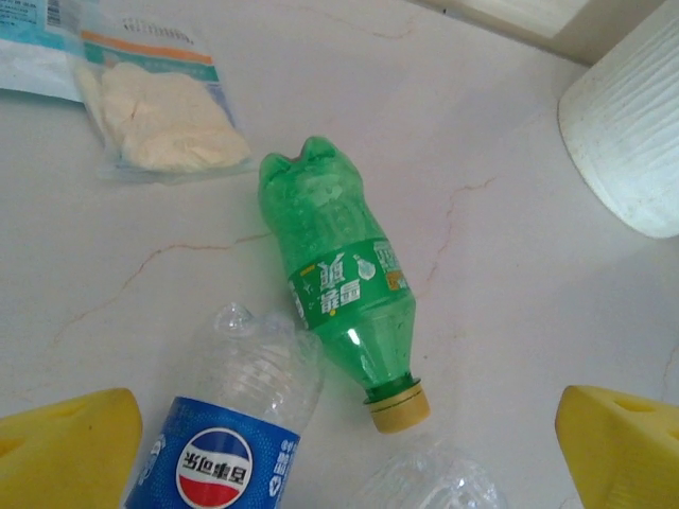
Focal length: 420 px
Swinging the camera right or left would put the snack packet at (159, 117) farther from the centre of view. Which is it?

right

After flipping this image so top swaps with bottom, is the snack packet at (159, 117) on the left or right?

left

